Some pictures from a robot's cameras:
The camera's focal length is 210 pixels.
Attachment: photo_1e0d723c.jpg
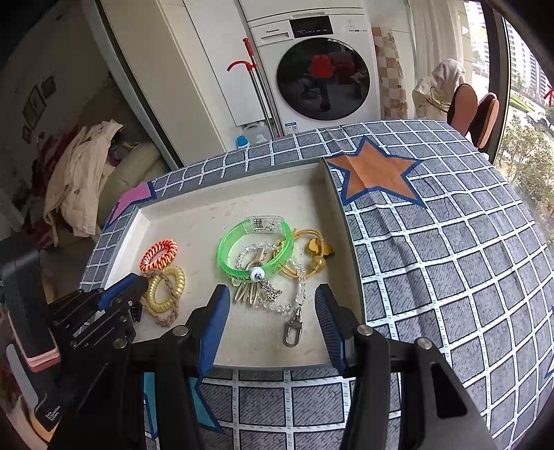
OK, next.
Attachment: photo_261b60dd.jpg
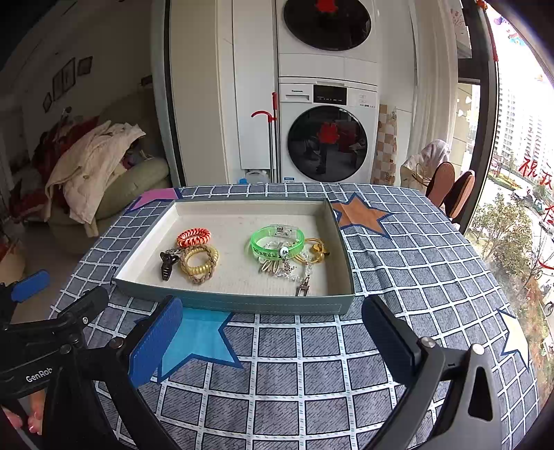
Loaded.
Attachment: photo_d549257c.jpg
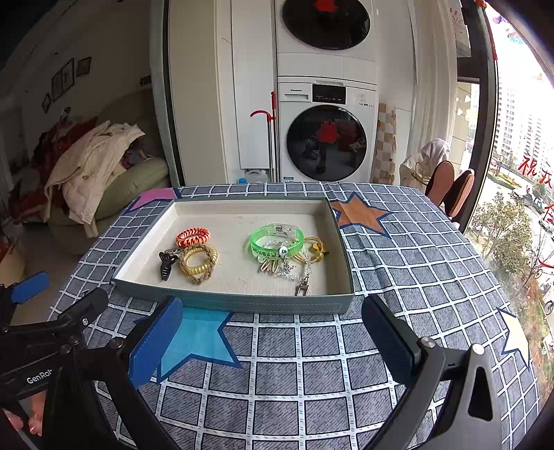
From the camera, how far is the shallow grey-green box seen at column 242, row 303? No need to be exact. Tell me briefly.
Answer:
Looks like 207 millimeters.
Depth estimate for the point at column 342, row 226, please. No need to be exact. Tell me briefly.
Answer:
Looks like 345 millimeters.
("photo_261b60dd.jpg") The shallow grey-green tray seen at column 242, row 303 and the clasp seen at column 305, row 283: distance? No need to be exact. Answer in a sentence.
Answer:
They're about 79 millimeters apart.
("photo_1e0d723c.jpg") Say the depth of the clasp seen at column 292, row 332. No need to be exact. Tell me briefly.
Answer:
156 millimeters or so.
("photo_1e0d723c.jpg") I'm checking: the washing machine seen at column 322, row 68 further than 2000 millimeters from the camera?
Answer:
nope
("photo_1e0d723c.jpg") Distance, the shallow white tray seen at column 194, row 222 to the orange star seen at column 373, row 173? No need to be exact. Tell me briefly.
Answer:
Around 243 millimeters, point to point.
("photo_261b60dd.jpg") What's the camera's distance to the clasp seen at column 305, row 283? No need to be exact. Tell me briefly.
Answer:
Maybe 244 millimeters.
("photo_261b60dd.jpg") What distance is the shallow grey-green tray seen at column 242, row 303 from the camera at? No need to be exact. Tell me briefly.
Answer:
Approximately 207 millimeters.
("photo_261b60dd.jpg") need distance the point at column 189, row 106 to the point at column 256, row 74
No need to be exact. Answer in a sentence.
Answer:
I'd say 453 millimeters.
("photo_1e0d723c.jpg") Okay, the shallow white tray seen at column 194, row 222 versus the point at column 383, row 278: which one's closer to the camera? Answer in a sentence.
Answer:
The point at column 383, row 278 is nearer.
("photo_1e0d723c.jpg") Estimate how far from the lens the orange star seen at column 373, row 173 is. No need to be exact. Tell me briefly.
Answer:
Approximately 241 millimeters.
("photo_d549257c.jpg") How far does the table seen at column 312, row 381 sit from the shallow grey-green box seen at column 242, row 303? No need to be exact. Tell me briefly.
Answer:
Approximately 103 millimeters.
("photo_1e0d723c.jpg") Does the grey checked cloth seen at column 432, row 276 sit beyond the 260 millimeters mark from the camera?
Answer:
nope
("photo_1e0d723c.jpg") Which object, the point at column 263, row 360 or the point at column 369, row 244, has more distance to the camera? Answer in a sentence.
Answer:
The point at column 369, row 244 is the more distant one.
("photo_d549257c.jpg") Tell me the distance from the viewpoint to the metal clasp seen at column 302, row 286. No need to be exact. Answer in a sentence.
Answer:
It's 241 millimeters away.
